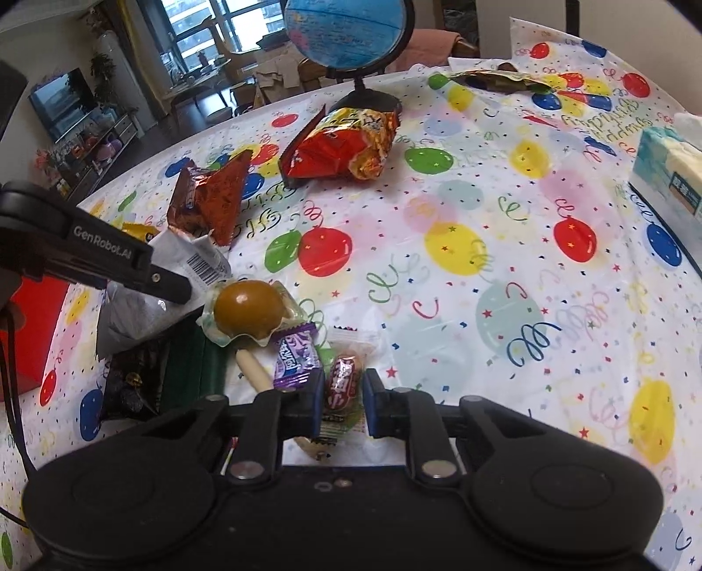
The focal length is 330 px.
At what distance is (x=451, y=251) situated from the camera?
0.211m

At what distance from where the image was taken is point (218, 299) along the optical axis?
0.644 ft

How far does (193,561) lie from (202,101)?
4.485m

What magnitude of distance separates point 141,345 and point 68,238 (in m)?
0.116

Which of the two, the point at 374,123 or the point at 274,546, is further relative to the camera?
the point at 374,123

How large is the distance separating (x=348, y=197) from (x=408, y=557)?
0.867ft

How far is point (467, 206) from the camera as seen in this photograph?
0.233 metres

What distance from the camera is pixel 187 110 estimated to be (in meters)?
3.299

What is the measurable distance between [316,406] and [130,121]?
475.7cm

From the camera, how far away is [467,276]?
0.647 ft

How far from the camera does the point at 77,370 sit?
227 millimetres

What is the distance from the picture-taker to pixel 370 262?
0.220m

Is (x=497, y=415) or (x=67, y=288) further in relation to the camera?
(x=67, y=288)

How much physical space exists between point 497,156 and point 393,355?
0.722ft

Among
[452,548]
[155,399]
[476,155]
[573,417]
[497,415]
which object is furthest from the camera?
[476,155]

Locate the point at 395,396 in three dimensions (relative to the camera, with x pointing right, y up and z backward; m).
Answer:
(0.016, -0.031, -0.099)

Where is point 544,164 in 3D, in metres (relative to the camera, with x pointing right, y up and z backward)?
(0.182, 0.122, -0.239)

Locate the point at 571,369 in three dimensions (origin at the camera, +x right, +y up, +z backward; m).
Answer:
(0.126, -0.039, -0.147)

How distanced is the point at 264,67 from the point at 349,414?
1.929m

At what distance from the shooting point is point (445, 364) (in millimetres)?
168

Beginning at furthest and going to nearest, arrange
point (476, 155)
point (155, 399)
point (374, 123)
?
point (476, 155), point (374, 123), point (155, 399)

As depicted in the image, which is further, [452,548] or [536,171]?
[536,171]

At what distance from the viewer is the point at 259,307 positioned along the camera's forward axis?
0.620 ft
